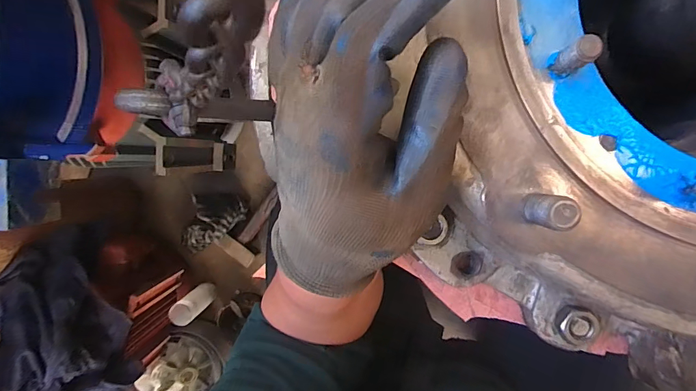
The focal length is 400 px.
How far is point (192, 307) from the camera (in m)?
0.87
